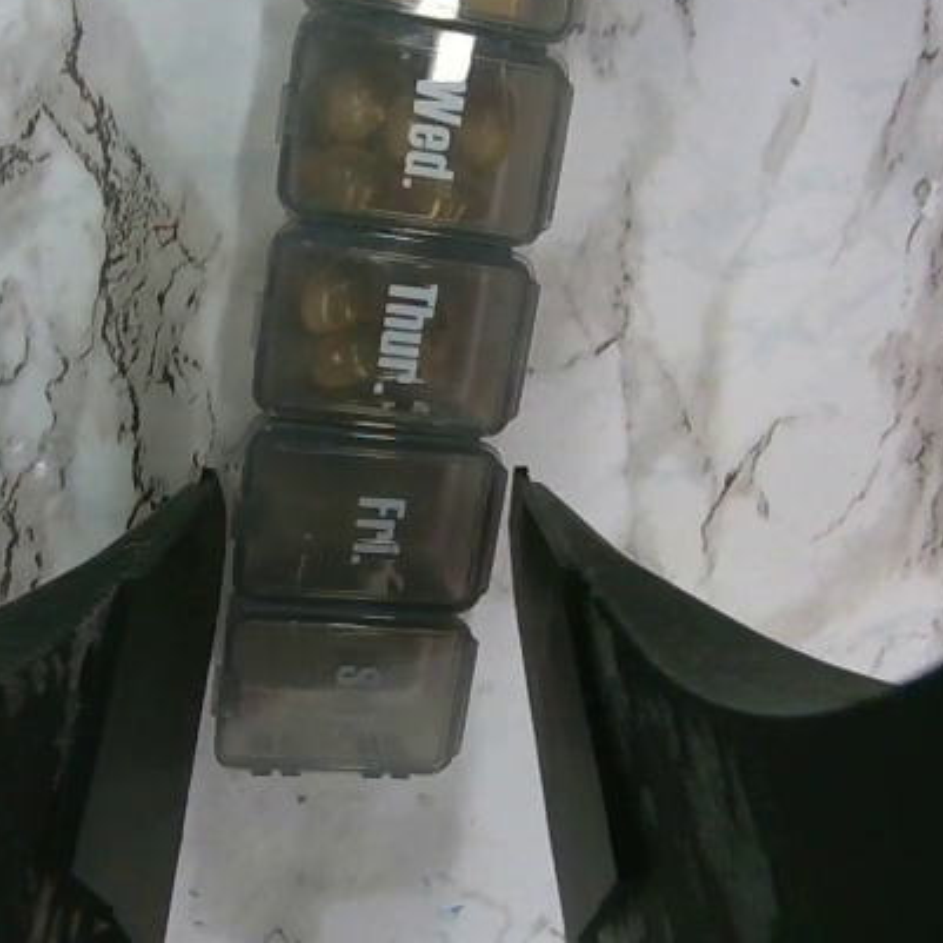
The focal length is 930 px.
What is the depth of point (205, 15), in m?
0.139
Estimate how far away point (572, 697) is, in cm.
9.0
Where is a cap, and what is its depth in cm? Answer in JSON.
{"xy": [424, 125], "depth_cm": 12.6}
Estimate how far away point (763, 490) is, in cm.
17.9
